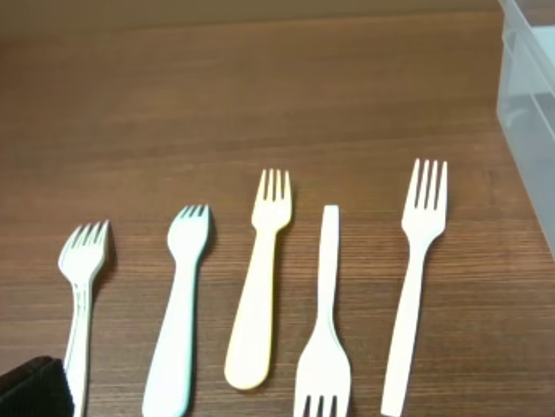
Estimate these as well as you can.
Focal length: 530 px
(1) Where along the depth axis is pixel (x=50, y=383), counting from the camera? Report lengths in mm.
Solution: 93mm
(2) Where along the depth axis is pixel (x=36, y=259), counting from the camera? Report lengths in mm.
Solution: 357mm
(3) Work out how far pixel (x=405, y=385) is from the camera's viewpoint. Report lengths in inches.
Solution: 10.0in
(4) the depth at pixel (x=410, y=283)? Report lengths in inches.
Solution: 11.6in
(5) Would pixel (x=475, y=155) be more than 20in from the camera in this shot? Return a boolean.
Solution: false
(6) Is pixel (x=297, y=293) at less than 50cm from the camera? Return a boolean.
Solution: true
